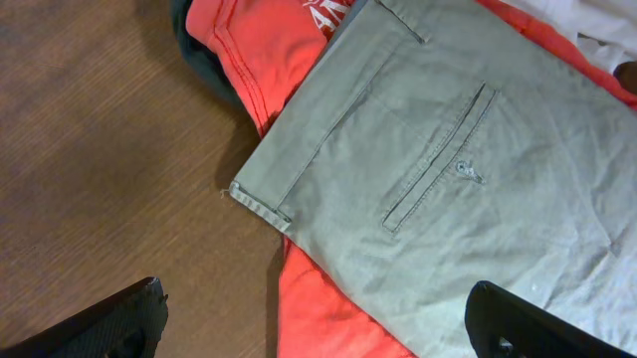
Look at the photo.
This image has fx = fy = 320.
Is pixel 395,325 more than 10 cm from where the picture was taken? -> Yes.
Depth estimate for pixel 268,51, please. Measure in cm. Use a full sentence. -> Along the camera's viewing axis, pixel 268,51 is 21.3 cm out.
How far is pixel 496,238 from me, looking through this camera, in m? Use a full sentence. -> The estimated depth of pixel 496,238 from the camera is 0.241 m.
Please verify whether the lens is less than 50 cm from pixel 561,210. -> Yes.
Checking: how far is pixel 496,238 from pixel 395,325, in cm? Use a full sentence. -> distance from pixel 496,238 to pixel 395,325 is roughly 9.9 cm
